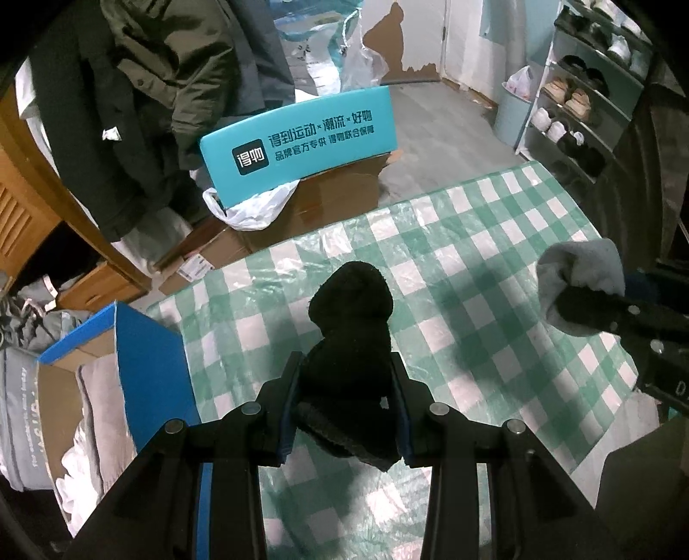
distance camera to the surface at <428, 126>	100.5 cm.
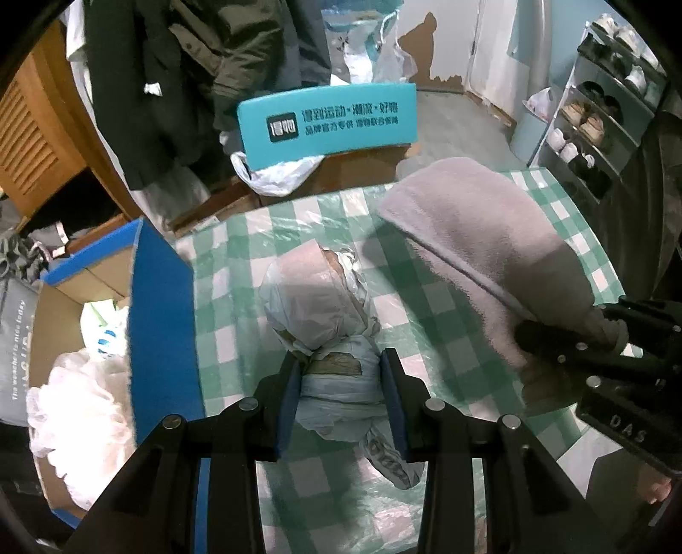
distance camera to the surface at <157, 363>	16.3 cm.
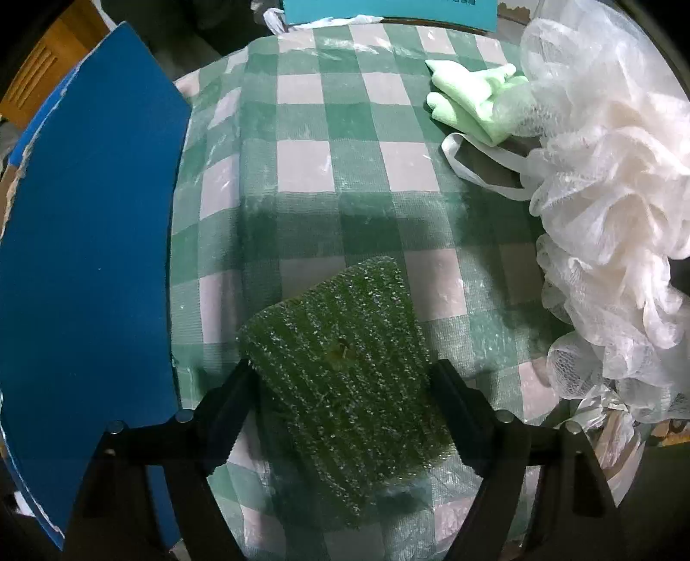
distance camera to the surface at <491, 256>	11.5 cm.
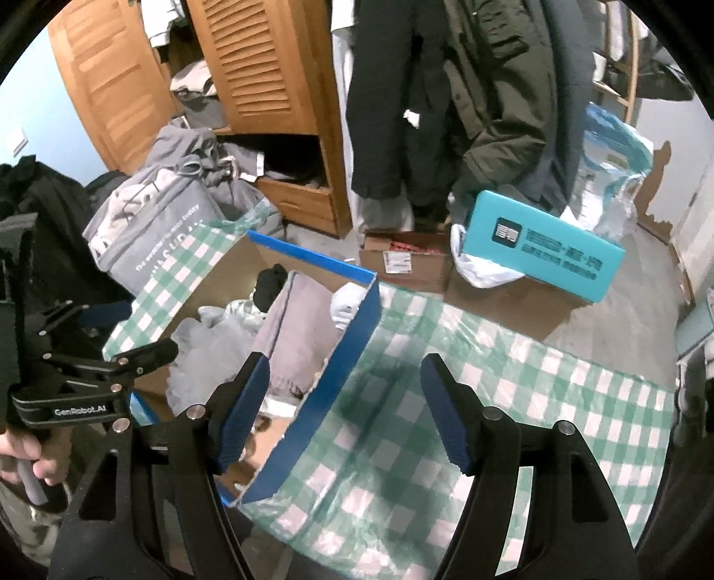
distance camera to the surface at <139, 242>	50.7 cm.
